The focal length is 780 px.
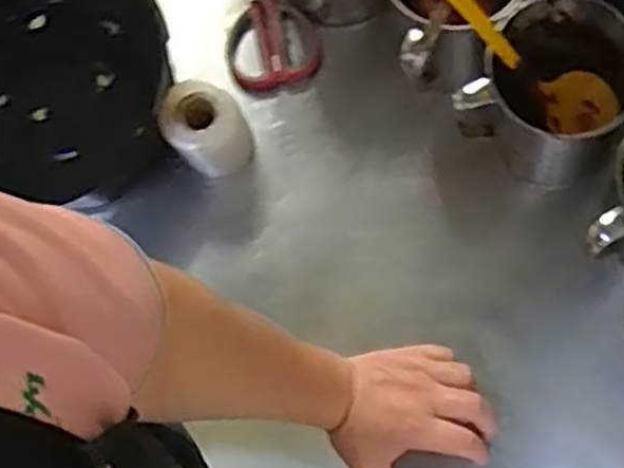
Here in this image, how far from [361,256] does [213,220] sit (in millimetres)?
130

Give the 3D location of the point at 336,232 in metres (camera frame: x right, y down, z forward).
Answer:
(0.023, 0.000, 0.654)

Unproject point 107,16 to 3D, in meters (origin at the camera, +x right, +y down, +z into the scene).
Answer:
(-0.164, -0.179, 0.732)

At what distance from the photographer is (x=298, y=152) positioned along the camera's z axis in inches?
26.54

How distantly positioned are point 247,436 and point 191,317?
3.337 ft

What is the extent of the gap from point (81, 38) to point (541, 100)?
40.0cm

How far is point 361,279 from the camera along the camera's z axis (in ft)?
2.04

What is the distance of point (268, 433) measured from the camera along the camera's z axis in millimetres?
1383

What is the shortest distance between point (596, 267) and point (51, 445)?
48.7 cm

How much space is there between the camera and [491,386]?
0.59 metres

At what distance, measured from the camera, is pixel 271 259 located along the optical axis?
0.66m

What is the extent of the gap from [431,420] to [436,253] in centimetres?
14.3

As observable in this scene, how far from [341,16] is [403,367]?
0.31 meters

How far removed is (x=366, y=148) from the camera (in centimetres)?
67.2

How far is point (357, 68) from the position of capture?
761 mm

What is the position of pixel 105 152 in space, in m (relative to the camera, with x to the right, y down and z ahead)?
(-0.166, -0.064, 0.715)

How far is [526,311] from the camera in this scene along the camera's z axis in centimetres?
61.9

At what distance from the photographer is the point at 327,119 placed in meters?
0.68
